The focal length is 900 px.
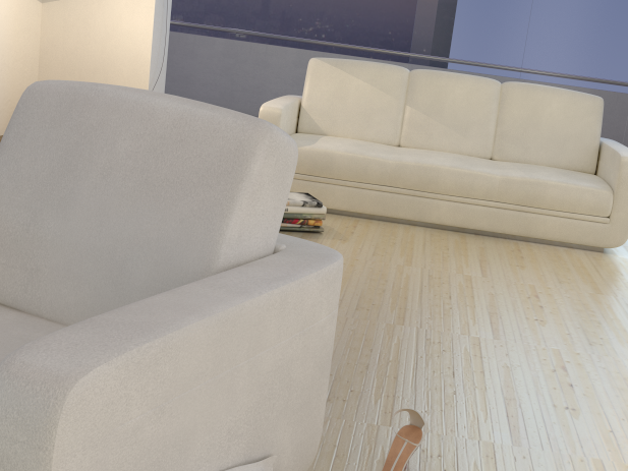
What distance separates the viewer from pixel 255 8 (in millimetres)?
12988

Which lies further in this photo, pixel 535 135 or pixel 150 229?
pixel 535 135

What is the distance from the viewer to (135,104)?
1.86 m

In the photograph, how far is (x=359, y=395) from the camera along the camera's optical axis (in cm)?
265

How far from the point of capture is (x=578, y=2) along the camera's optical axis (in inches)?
303

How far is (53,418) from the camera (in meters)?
1.16

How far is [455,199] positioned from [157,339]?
3.87 metres

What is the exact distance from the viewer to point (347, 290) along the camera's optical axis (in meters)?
3.70

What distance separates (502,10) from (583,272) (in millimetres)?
3957

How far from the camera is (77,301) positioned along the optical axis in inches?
71.9

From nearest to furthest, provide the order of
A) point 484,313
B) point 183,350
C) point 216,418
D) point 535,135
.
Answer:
point 183,350
point 216,418
point 484,313
point 535,135

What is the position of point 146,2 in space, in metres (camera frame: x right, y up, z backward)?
(-1.03, 1.43, -5.61)

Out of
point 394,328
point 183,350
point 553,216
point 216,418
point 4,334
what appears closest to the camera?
point 183,350

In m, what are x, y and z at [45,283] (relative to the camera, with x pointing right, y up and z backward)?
(-0.54, -0.10, -1.86)

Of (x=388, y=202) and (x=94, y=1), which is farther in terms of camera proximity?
(x=94, y=1)

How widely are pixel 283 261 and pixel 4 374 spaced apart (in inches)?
26.7

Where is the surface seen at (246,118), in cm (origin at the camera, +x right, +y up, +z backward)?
(-13, 23, -179)

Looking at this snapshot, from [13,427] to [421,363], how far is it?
6.35 ft

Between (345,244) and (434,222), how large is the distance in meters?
0.81

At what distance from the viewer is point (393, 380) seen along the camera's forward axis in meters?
2.79

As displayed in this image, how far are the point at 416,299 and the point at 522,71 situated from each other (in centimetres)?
476

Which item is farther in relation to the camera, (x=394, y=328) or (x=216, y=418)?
(x=394, y=328)

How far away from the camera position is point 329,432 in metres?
2.38
